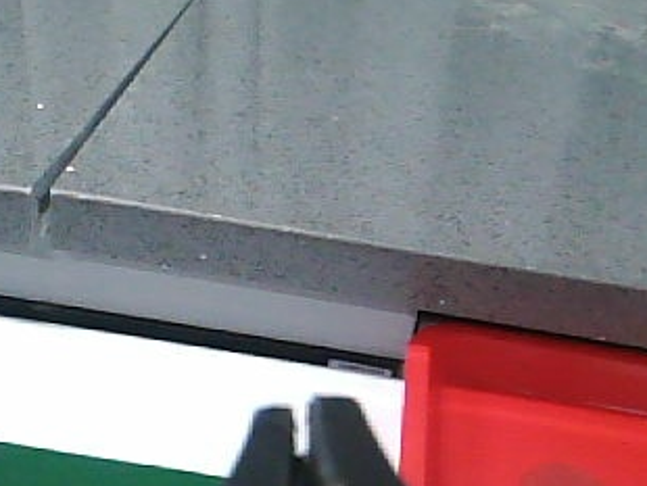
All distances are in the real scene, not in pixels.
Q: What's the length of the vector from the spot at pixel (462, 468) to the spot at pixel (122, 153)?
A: 275 millimetres
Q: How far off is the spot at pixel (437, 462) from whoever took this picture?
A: 559 millimetres
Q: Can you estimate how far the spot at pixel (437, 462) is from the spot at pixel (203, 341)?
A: 163 millimetres
